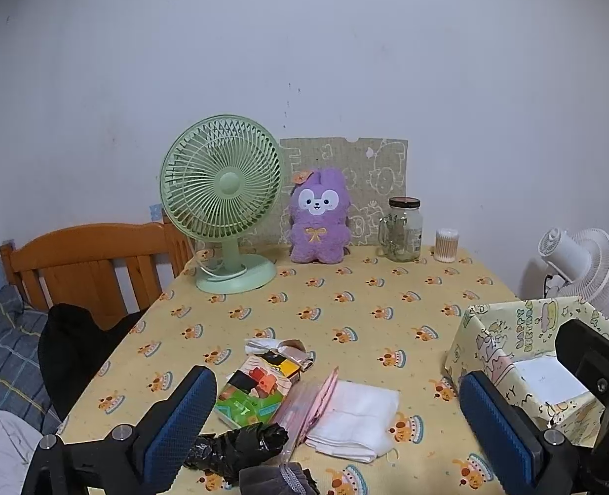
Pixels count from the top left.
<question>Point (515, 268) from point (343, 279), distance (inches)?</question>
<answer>Measured in 3D, the distance from point (515, 268) to point (343, 279) is 24.3 inches.</answer>
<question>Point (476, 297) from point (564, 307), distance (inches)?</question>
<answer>Measured in 3D, the distance from point (476, 297) to point (564, 307) is 8.6 inches.</answer>
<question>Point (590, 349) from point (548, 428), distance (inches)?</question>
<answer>Measured in 3D, the distance from point (590, 349) to point (548, 428) is 5.2 inches.</answer>
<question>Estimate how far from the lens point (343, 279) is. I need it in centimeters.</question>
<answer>Seen from the camera, point (343, 279) lies at a depth of 60.0 centimeters.</answer>
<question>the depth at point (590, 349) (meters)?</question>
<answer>In this image, the depth of point (590, 349) is roughly 0.065 meters.</answer>
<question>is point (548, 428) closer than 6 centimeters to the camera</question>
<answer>No.</answer>
